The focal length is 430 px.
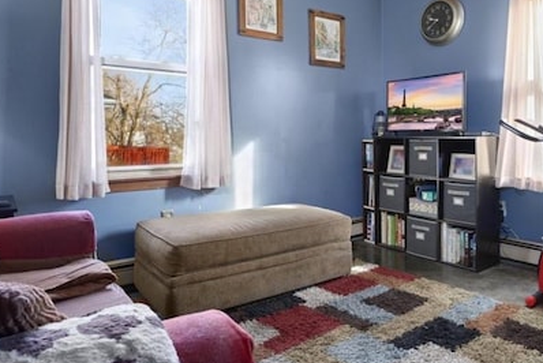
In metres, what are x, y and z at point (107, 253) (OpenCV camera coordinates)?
(-1.06, 0.46, 2.93)

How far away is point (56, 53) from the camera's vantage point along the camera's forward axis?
265cm

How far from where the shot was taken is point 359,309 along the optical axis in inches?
96.4

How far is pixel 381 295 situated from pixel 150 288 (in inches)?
53.9

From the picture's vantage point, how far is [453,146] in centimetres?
336

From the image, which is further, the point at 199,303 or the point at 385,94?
the point at 385,94

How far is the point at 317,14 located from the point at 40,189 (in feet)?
8.46

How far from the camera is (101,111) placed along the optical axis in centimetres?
271

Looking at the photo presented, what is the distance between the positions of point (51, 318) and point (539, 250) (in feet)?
10.9

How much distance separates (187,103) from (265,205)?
3.50 ft

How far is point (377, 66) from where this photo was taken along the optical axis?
4.19 meters

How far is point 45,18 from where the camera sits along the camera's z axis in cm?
260

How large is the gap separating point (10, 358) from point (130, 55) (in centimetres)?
261

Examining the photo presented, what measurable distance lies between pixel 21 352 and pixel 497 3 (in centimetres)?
373

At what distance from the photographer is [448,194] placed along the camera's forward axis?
3206 mm

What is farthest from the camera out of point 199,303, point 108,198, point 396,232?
point 396,232

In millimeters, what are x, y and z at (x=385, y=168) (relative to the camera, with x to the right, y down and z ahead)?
(1060, -125, 3852)

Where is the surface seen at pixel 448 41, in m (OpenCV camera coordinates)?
(1.56, -1.23, 3.56)

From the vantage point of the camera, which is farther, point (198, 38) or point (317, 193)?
point (317, 193)

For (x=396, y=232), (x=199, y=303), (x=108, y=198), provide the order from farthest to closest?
(x=396, y=232) > (x=108, y=198) > (x=199, y=303)

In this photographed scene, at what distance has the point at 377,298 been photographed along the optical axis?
8.53 ft

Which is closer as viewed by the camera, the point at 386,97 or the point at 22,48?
the point at 22,48

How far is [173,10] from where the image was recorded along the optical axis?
308 centimetres
